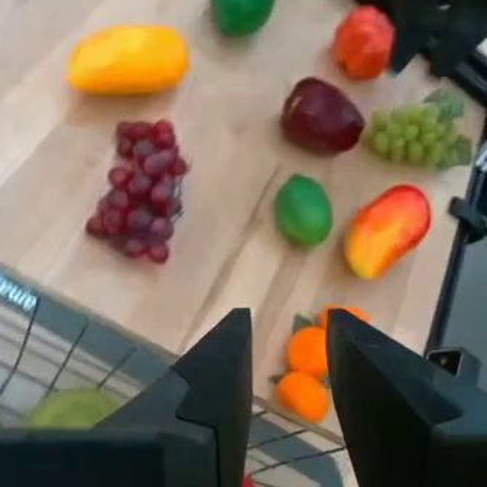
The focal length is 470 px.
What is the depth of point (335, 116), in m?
0.47
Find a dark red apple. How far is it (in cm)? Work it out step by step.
Position in the image: (322, 122)
Endpoints: (287, 101), (359, 137)
Size in pixels = √((359 - 287)² + (137 - 101)²) = 80 px
Actual size ≈ 8.3 cm
Distance = focal length · actual size / size in pixels = 470 · 8.3 / 80 = 48.8 cm
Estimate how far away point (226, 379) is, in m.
0.07
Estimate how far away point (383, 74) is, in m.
0.60
